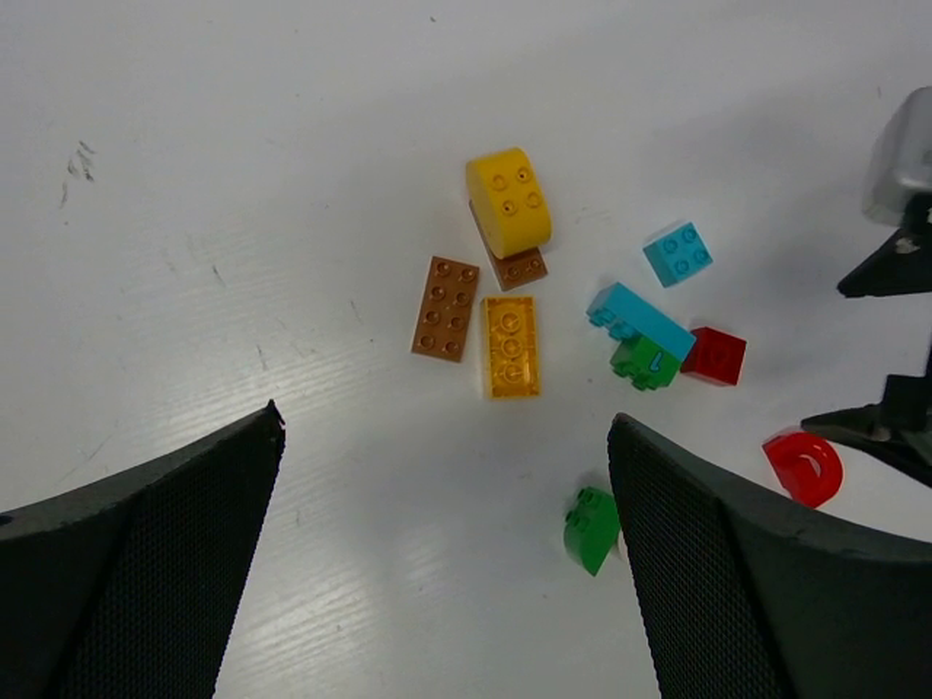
Question: If this image were mirrored left-to-right, would the small teal brick near (677, 255) then be to the right or left of the yellow brick near (510, 204)?
1: right
2: left
Answer: 2

Question: A tight bounding box around the small teal brick near (677, 255) must grow to also include the yellow brick near (510, 204). Which side edge has to be pushed outward, the left or right one?
1: right
2: left
Answer: 2

Question: With a dark bar growing down from the image's top, would the green slope brick near (590, 535) stay uncovered longer than the yellow brick near (510, 204)?
1: no
2: yes
Answer: 2

Question: If the image is read out row by row starting from the top, is the green slope brick near (590, 535) reached after the small teal brick near (677, 255)?
1: yes
2: no
Answer: 1

